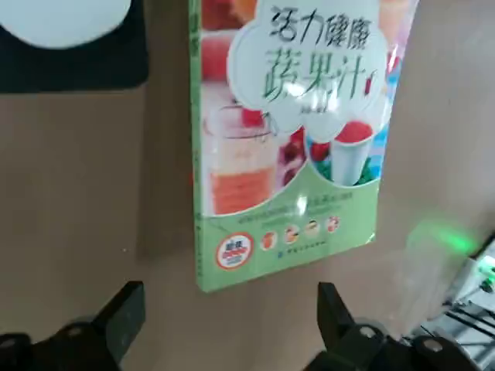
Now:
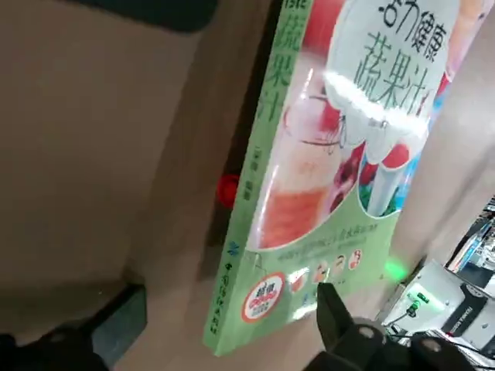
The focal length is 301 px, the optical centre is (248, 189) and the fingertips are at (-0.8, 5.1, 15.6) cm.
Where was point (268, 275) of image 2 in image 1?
[232, 234]
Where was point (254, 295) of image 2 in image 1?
[223, 249]
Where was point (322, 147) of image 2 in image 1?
[251, 138]
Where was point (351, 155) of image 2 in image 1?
[290, 139]
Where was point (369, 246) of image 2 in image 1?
[347, 212]
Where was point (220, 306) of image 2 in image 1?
[200, 257]
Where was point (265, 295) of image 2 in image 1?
[235, 250]
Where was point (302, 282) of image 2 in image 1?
[273, 241]
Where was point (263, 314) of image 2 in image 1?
[239, 264]
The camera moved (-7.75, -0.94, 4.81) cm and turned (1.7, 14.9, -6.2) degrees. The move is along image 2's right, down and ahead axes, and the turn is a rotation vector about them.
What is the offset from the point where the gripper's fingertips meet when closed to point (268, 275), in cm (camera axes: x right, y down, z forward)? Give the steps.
In image 1: (232, 234)
Lens distortion: small
Corrected for the turn = (232, 234) rotated by (-1.7, -14.9, 6.2) degrees = (145, 239)
Parallax in x = 145 - 268 = -123 px
Pixels from centre = 145 - 248 = -103 px
Depth = (focal length * move right - pixels from centre * move ahead) / parallax = (301 * (-7.75) - (-103) * 4.81) / (-123) = (-2332.75 - (-495.43)) / (-123) = -1837.32 / (-123) = 14.9 cm
Right of the camera = (x - centre x) * depth / focal length = (268 - 248) * 14.9 / 301 = 1.0 cm
Down from the camera = (y - centre y) * depth / focal length = (275 - 189) * 14.9 / 301 = 4.3 cm
Offset = (right, down, depth) - fingertips = (1.0, 4.3, 14.9) - (-0.8, 5.1, 15.6) = (1.8, -0.8, -0.7) cm
Would the fingertips close on that exact spot? yes
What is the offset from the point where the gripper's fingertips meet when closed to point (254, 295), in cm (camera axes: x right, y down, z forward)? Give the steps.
In image 1: (223, 249)
Lens distortion: small
Corrected for the turn = (223, 249) rotated by (-1.7, -14.9, 6.2) degrees = (133, 255)
Parallax in x = 133 - 254 = -121 px
Pixels from centre = 133 - 248 = -115 px
Depth = (focal length * move right - pixels from centre * move ahead) / parallax = (301 * (-7.75) - (-115) * 4.81) / (-121) = (-2332.75 - (-553.15)) / (-121) = -1779.6 / (-121) = 14.7 cm
Right of the camera = (x - centre x) * depth / focal length = (254 - 248) * 14.7 / 301 = 0.3 cm
Down from the camera = (y - centre y) * depth / focal length = (295 - 189) * 14.7 / 301 = 5.2 cm
Offset = (right, down, depth) - fingertips = (0.3, 5.2, 14.7) - (-0.8, 5.1, 15.6) = (1.1, 0.1, -0.9) cm
Would the fingertips close on that exact spot? yes
